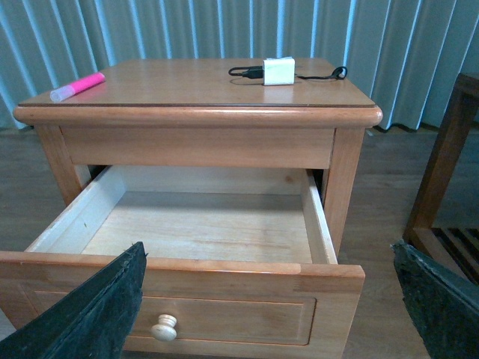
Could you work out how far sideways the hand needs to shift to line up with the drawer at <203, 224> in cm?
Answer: 6.8 cm left, roughly.
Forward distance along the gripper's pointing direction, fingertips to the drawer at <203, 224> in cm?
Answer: About 30.3 cm along the axis.
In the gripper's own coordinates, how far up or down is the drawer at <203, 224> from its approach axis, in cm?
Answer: It's 22.4 cm down.
